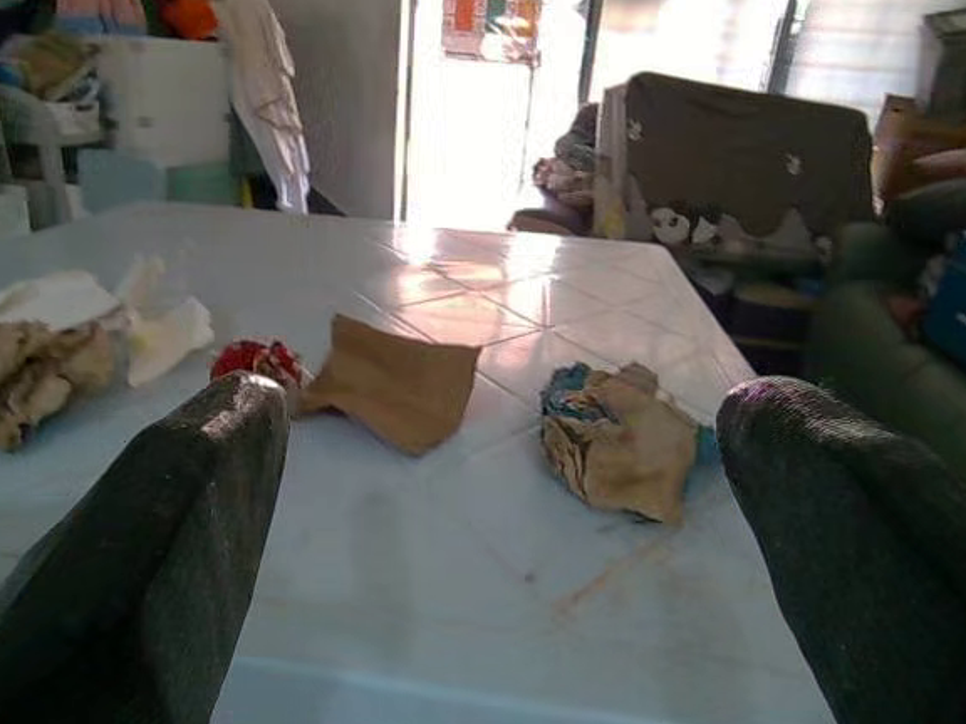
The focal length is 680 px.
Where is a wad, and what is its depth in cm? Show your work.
Position in the image: (626, 438)
Edges: (540, 417), (698, 455)
Size in pixels = √((698 - 540)² + (455 - 417)²) = 163 px
Actual size ≈ 8.1 cm
Depth = focal length · actual size / size in pixels = 680 · 8.1 / 163 = 33.8 cm
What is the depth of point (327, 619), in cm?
25.4
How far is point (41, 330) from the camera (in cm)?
40.9
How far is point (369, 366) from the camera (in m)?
0.43
